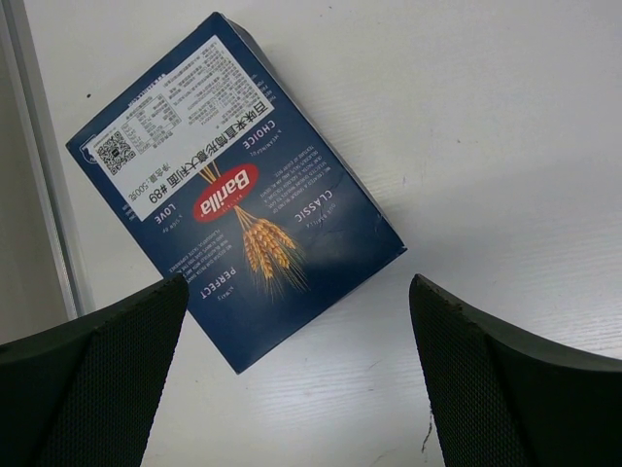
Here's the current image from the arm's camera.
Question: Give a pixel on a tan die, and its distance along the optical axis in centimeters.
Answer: I don't see the tan die anywhere in the frame.

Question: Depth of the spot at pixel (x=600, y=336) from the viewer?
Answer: 29 cm, roughly.

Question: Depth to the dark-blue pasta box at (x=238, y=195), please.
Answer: Looks like 24 cm.

